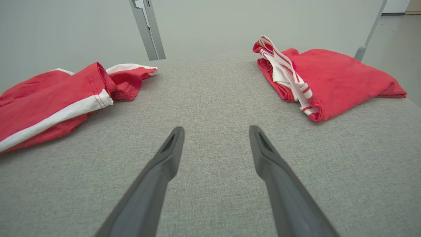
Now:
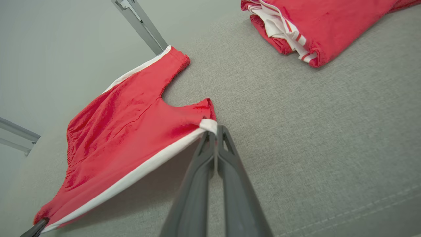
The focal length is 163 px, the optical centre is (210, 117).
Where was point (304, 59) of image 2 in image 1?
[304, 111]
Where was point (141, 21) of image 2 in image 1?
[149, 27]
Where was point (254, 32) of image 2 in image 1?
[259, 73]
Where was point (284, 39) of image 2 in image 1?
[289, 88]
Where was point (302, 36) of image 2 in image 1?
[309, 89]
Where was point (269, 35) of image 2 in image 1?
[274, 80]
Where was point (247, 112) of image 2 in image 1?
[242, 143]
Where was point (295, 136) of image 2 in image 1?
hidden
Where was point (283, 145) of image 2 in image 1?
hidden
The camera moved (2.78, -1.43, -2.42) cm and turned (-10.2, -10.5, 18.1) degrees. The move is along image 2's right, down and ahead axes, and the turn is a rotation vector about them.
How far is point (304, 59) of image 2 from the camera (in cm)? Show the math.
In image 1: (304, 111)
Lens distortion: small
With the camera's turn undone = (304, 111) rotated by (10.2, 10.5, -18.1) degrees = (341, 39)
Disparity in x = 341 - 304 = 37 px
Pixels from centre = 341 - 210 = 131 px
Depth = (focal length * move right - pixels from centre * move ahead) / disparity = (163 * 2.78 - 131 * (-2.42)) / 37 = (453.14 - (-317.02)) / 37 = 770.16 / 37 = 20.8 cm
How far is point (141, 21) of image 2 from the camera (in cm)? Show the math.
In image 1: (149, 27)
Lens distortion: small
With the camera's turn undone = (149, 27) rotated by (10.2, 10.5, -18.1) degrees = (146, 14)
Disparity in y = 14 - 21 = -7 px, too small to triangulate
Depth by eye ~ 65.5 cm
